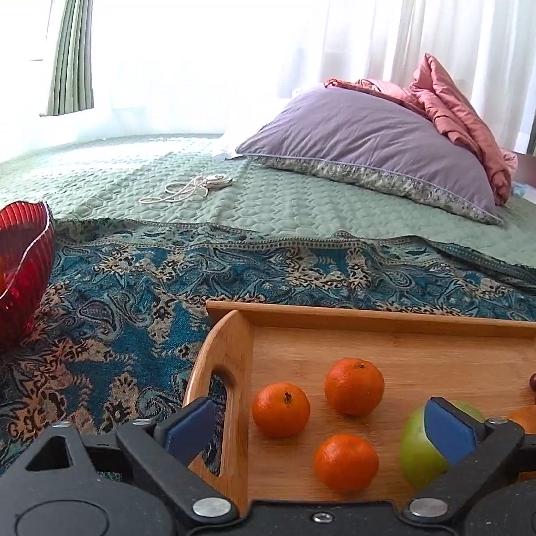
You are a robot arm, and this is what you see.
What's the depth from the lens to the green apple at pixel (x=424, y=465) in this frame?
18.0 cm
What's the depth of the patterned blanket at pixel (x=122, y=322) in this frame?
29.3 cm
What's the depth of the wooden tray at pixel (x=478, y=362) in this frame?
32.0 cm
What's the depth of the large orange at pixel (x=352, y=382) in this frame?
23.5 cm
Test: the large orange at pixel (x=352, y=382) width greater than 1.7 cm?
Yes
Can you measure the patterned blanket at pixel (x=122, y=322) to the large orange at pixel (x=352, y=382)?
20.8 cm
